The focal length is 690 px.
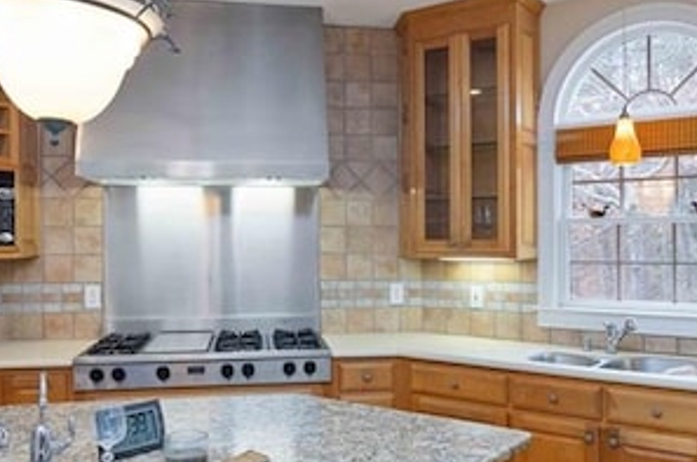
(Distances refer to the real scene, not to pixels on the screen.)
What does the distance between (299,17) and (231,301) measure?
5.22 feet

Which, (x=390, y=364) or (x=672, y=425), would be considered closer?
(x=672, y=425)

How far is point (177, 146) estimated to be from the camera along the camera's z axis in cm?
344

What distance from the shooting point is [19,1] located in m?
1.32

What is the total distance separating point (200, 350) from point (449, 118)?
5.76 ft

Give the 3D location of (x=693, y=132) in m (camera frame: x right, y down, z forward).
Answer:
(1.60, -0.45, 3.17)

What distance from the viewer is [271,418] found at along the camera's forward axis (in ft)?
6.66

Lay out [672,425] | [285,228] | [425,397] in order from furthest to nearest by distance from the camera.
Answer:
[285,228], [425,397], [672,425]

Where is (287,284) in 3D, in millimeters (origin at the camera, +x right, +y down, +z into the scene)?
(-348, 315, 3935)

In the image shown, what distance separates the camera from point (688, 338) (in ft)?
10.3

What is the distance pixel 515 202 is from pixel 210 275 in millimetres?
1722

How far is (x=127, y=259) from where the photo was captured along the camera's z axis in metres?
3.81

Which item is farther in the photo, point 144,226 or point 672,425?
point 144,226

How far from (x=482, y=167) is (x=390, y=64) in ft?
2.97

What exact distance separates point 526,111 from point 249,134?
4.67ft

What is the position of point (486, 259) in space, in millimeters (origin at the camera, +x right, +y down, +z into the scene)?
(737, 154, 3622)

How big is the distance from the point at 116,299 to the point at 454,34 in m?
2.32

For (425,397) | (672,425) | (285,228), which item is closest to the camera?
(672,425)

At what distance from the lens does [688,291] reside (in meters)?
3.24

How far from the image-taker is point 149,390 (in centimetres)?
316

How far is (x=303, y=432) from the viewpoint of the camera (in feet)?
6.15

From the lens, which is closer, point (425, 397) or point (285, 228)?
point (425, 397)

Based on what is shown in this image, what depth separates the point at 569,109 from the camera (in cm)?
357
